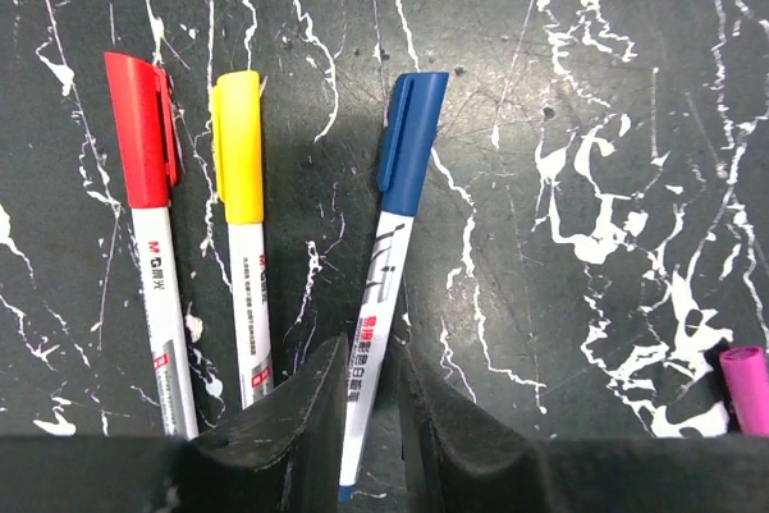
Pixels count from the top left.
When the red-capped pen at column 140, row 92 and the purple cap at column 742, row 366 are slid together sideways, which edge of the red-capped pen at column 140, row 92 makes contact, right or left?
[A] left
[B] right
B
Which side of the red-capped pen at column 140, row 92, left or right from the camera's view, can a gripper come in from sideways with no risk of bumping the purple cap at column 742, row 366?
[A] right
[B] left
B
Looking at the front of a transparency of this image, is the blue pen at column 419, row 92 on the right or left of the yellow-capped pen at column 237, row 104?
[A] left
[B] right
B
In the picture, if the yellow-capped pen at column 237, row 104 slid a little to the left, would the sideways gap between the yellow-capped pen at column 237, row 104 and the blue pen at column 419, row 92 widen?
[A] yes
[B] no
A
